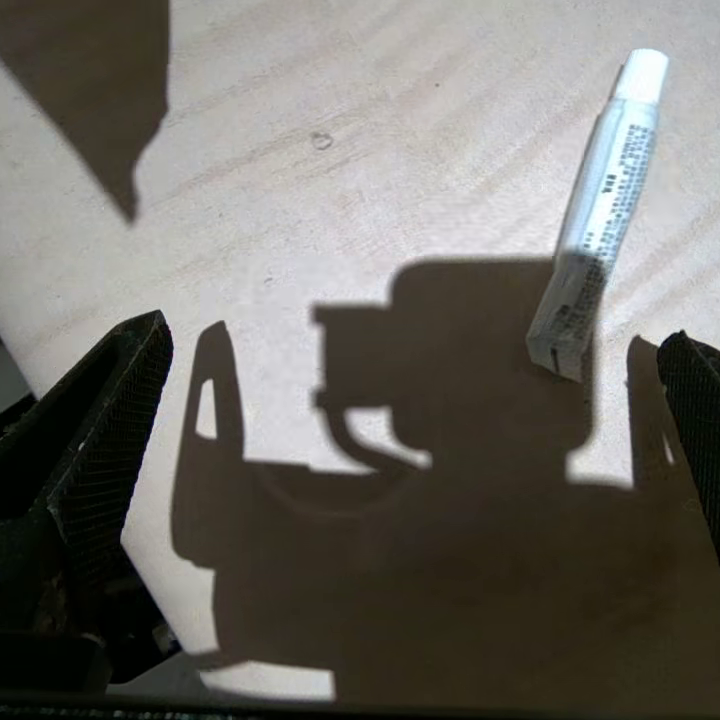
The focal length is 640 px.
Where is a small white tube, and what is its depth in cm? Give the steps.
Location: (615, 163)
Edge pixels: (549, 369), (651, 50)
Size in the image = √((651 - 549)² + (369 - 50)²) = 335 px
Actual size ≈ 7.3 cm
Depth = focal length × actual size / size in the image = 640 × 7.3 / 335 = 13.9 cm
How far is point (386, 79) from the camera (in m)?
0.15
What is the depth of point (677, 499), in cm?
14.8
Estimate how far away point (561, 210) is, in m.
0.15
